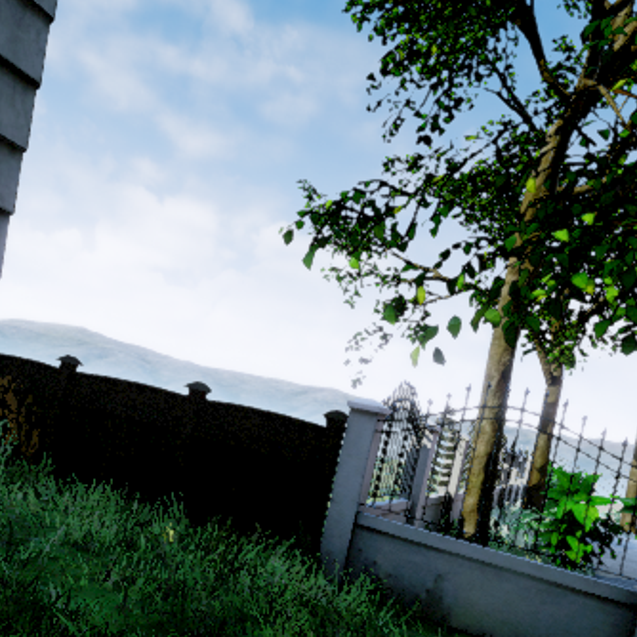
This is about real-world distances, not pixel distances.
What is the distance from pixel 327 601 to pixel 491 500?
6.94 meters

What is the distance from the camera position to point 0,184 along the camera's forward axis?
7.31 feet

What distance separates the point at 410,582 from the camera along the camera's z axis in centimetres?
686

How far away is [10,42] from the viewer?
2238mm

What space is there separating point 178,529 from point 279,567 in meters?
1.55

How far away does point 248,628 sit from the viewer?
5.02m

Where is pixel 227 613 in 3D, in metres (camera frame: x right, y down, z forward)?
(-0.85, 2.77, 5.27)

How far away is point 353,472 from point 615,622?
3056 mm

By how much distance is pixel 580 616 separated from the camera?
6205 millimetres

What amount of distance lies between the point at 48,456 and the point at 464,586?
21.5 ft

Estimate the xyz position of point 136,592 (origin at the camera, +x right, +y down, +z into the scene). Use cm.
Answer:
(-157, 237, 479)

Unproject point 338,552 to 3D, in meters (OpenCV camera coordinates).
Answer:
(0.23, 2.90, 7.18)

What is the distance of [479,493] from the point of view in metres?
12.1

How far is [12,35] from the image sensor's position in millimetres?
2245

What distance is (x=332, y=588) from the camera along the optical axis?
20.6 feet

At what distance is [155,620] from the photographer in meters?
4.67
